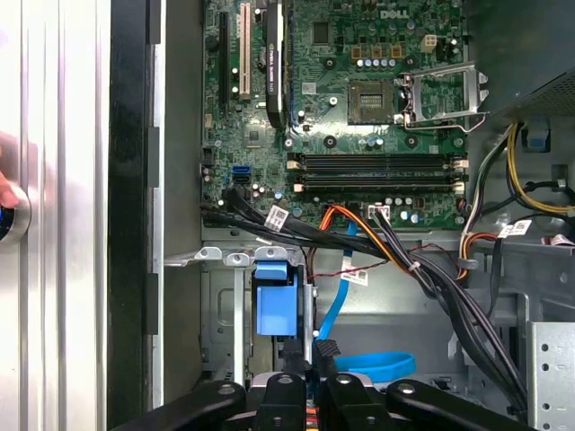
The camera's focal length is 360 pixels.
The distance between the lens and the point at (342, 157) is 32.6 centimeters.
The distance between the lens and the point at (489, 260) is 28.2 centimeters.
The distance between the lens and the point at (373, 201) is 32.2 centimeters.
